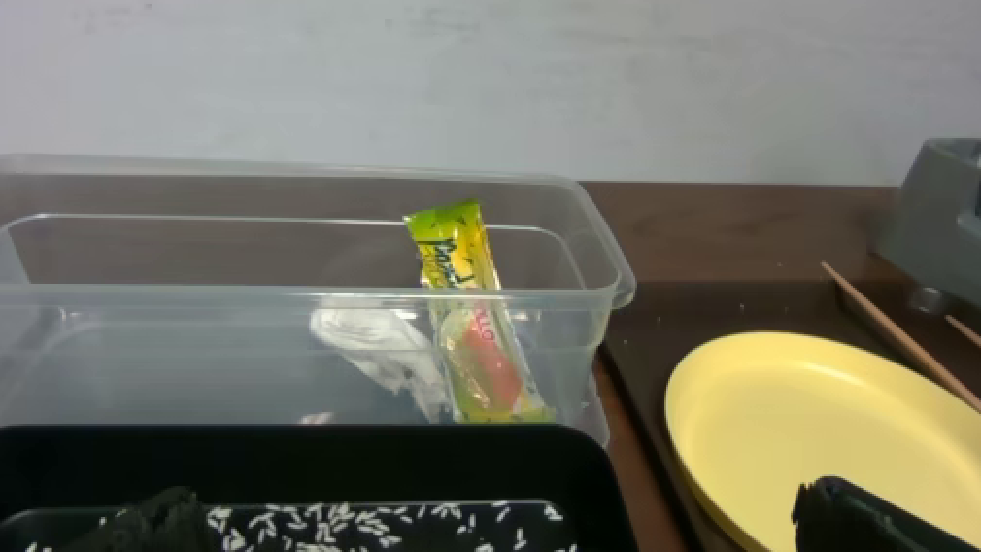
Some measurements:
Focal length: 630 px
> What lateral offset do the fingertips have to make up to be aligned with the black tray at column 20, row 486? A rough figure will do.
left: 20 centimeters
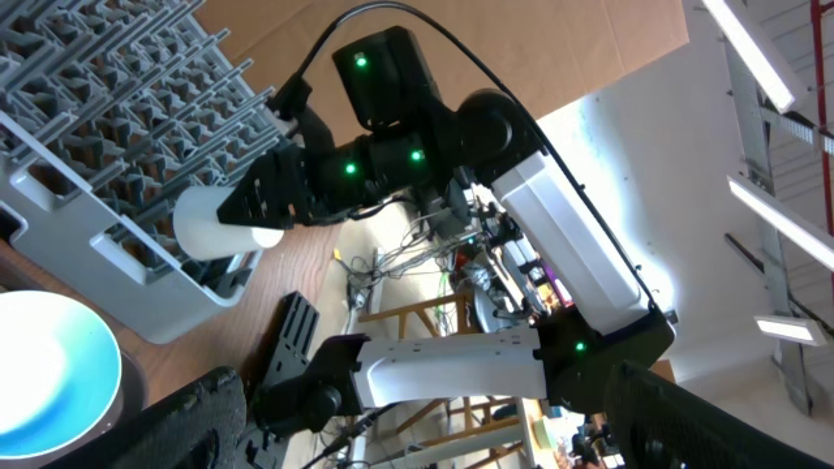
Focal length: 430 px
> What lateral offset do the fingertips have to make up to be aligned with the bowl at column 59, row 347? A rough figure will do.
left: 31 centimeters
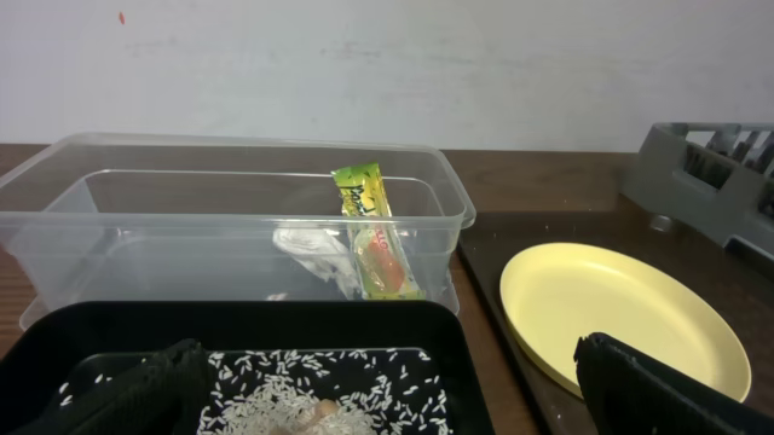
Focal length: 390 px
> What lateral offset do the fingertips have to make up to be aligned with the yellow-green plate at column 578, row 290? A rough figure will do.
right: 18 centimeters
